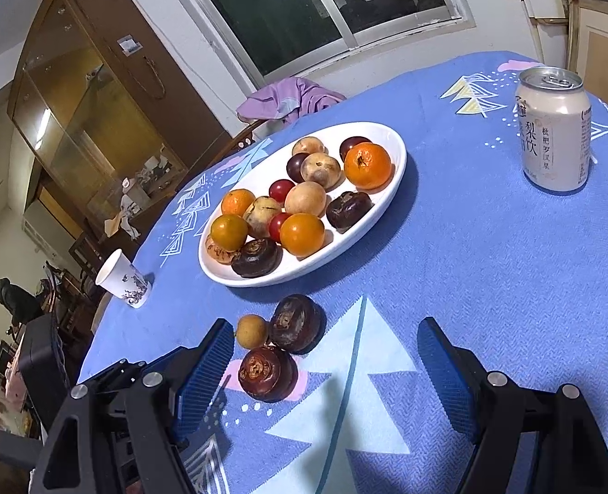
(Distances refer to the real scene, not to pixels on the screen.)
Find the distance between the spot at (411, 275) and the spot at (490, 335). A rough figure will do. 75 millimetres
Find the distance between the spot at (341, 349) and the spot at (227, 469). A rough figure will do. 132 millimetres
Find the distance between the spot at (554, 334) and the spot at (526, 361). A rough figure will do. 24 millimetres
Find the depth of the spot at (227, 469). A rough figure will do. 159 millimetres
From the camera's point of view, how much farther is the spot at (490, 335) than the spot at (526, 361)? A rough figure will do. 23 millimetres
